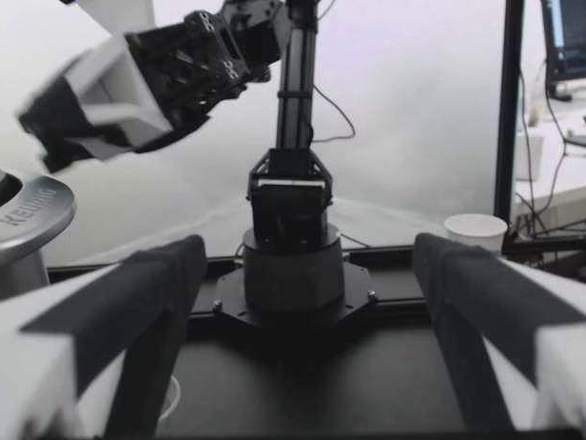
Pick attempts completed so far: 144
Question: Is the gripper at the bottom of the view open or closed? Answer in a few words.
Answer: It is open.

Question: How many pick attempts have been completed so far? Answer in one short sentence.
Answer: 144 pick attempts have been completed so far.

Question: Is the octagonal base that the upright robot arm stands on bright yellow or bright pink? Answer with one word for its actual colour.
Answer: Black

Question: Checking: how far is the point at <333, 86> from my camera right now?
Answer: 0.942 metres.

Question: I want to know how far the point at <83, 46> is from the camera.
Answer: 0.891 metres.

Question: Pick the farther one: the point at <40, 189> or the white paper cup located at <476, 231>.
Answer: The white paper cup located at <476, 231>.

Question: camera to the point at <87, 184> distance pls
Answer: 0.946 metres.

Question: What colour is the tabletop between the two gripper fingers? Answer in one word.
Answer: Black

